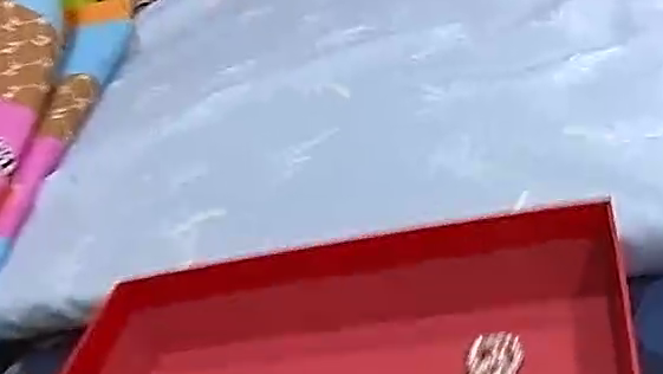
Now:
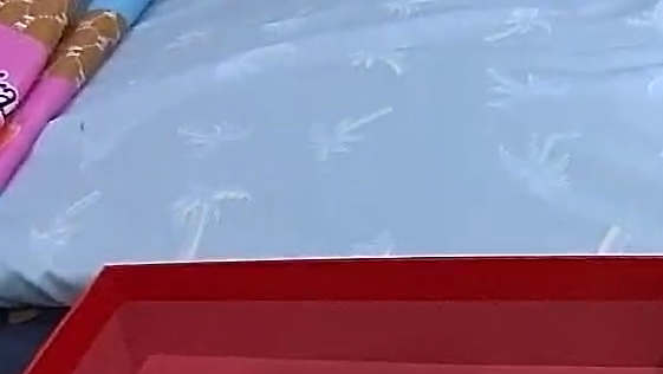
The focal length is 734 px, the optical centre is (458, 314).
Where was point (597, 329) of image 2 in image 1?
[518, 274]
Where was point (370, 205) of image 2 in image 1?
[328, 206]
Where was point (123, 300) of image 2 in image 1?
[132, 310]
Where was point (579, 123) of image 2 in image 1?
[496, 116]
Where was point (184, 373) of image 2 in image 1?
[192, 362]
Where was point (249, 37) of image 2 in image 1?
[212, 82]
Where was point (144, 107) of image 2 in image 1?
[128, 154]
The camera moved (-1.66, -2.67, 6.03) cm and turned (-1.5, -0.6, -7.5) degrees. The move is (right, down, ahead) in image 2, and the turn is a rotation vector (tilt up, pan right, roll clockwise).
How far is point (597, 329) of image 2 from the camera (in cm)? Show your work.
In image 1: (518, 274)
Lens distortion: small
Corrected for the turn = (518, 274) rotated by (1.5, 0.6, 7.5) degrees = (532, 263)
Parallax in y = 263 − 329 = -66 px
Pixels from centre = 263 − 314 = -51 px
Depth = (focal length × move down − pixels from centre × move ahead) / parallax = (734 × (-2.67) − (-51) × 6.03) / (-66) = (-1959.78 − (-307.53)) / (-66) = -1652.25 / (-66) = 25.0 cm
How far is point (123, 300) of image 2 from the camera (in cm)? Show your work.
In image 1: (132, 310)
Lens distortion: too large to triangulate
Depth ≈ 28.3 cm
